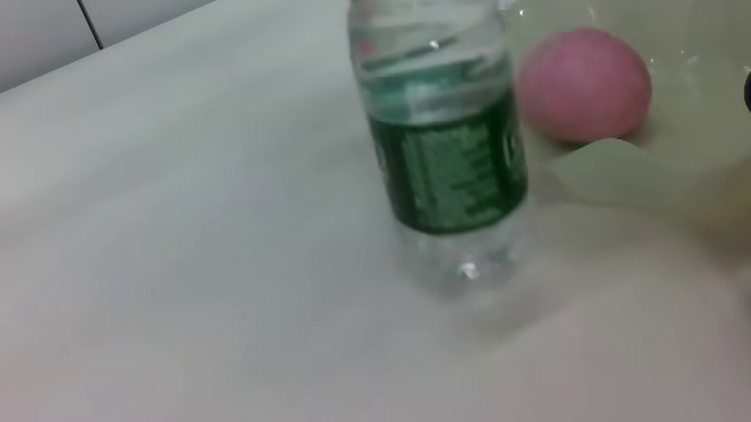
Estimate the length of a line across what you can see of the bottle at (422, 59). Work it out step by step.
True size ≈ 5.9 cm
Endpoints: (354, 72), (506, 44)
Size in pixels = √((506 - 354)² + (72 - 44)²) = 155 px
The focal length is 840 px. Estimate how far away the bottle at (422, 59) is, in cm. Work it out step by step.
Distance from the camera = focal length × true size / size in pixels = 840 × 5.9 / 155 = 32.0 cm
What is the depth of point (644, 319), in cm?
34.9
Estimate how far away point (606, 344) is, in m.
0.344
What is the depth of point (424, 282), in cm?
40.7
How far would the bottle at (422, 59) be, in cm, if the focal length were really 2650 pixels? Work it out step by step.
Distance from the camera = focal length × true size / size in pixels = 2650 × 5.9 / 155 = 100.9 cm
